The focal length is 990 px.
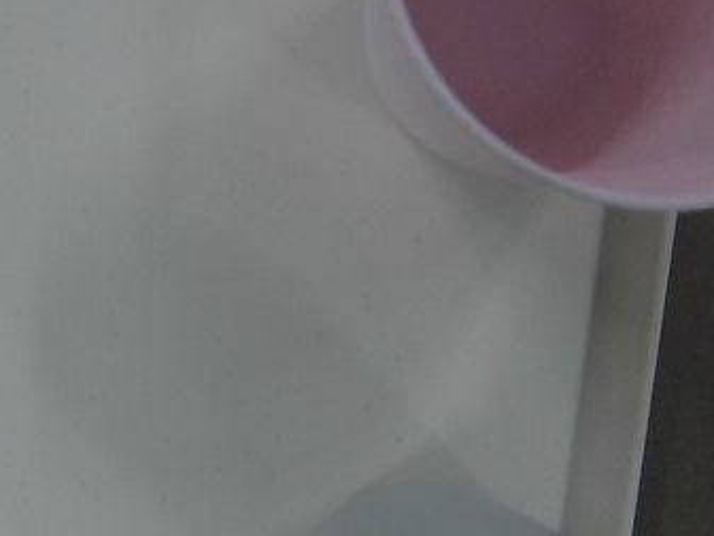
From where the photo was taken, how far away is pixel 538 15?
0.689ft

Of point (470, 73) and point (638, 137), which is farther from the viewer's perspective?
point (470, 73)

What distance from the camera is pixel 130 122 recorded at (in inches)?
8.06

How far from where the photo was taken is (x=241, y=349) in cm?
20.9

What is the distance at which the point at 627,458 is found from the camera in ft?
0.699

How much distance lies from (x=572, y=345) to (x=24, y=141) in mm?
124

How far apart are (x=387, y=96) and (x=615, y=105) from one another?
1.75 inches

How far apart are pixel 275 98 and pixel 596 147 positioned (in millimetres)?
65

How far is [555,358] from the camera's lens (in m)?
0.217

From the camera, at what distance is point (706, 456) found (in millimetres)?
224

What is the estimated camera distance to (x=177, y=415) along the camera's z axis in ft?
0.684

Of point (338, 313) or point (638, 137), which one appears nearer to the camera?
point (638, 137)

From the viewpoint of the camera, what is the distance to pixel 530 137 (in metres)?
0.210

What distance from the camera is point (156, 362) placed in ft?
0.681

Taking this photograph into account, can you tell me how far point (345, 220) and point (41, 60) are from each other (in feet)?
0.234

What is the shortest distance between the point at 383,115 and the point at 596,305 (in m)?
0.061

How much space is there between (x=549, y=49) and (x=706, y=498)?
0.104 m

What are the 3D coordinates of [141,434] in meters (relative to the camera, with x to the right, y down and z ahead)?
(-0.046, 0.036, 0.208)

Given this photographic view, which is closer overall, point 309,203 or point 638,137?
point 638,137

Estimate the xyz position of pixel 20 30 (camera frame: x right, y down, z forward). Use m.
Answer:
(-0.070, -0.049, 0.201)

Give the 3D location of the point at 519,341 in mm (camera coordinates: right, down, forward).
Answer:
(35, 16, 216)
